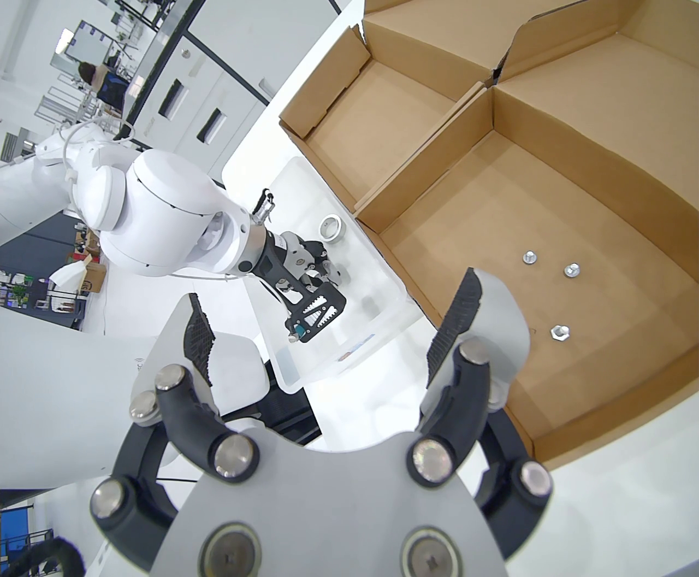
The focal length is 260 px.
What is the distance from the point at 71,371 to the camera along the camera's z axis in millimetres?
331

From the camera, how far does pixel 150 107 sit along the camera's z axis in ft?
2.562

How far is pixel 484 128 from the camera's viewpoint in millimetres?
323

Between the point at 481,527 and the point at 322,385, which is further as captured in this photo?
the point at 322,385

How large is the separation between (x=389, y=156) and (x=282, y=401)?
540 mm

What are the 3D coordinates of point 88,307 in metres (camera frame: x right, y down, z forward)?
(-3.862, 0.456, 3.968)

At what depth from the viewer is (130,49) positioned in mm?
3653

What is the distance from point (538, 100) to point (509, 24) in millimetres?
135

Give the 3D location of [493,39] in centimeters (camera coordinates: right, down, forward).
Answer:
(19.2, -29.2, 29.3)

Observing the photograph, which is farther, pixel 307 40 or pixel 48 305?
pixel 48 305

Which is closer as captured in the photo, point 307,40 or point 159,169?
point 159,169

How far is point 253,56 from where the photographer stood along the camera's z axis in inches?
31.22

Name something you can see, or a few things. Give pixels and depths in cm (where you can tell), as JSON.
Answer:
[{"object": "silver ring", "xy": [330, 225]}, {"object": "bin", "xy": [383, 322], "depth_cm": 29.4}]

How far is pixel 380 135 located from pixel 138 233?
38.2 centimetres

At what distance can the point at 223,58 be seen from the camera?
76.0cm

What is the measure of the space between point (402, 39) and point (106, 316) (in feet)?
14.254

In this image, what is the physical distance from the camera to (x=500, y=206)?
0.306m

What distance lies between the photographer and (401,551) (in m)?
0.044
